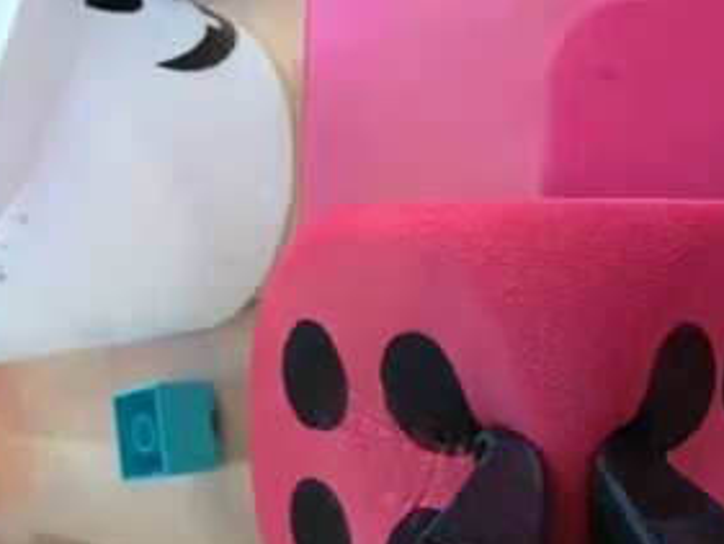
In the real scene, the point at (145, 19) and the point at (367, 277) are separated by 6.4 in, point to point.
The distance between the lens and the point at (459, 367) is 4.2 in.
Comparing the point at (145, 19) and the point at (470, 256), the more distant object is the point at (145, 19).
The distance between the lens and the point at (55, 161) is 8.7 in.
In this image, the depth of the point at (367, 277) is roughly 4.7 in.
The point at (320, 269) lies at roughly 5.0 in from the camera.
